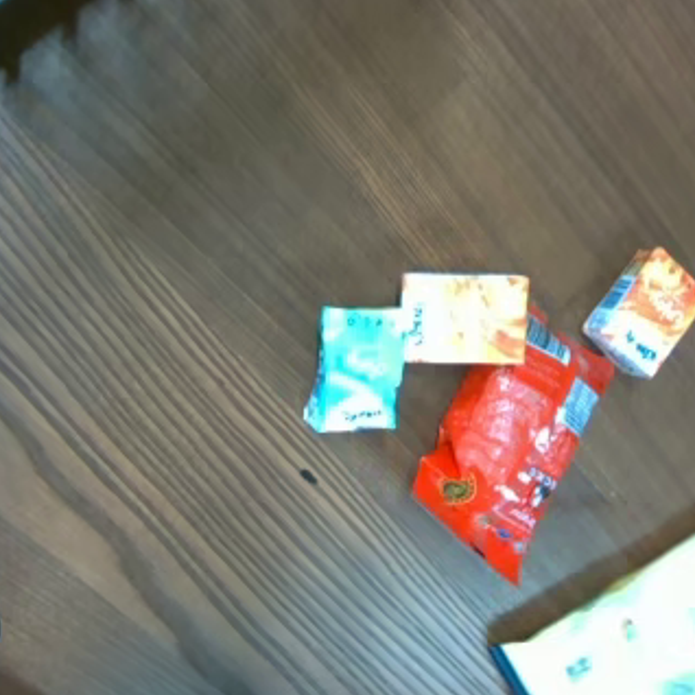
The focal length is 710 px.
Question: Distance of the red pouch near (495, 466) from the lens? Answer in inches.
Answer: Estimated at 17in.

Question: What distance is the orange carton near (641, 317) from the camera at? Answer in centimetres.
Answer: Its depth is about 47cm.

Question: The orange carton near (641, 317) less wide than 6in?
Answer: Yes.

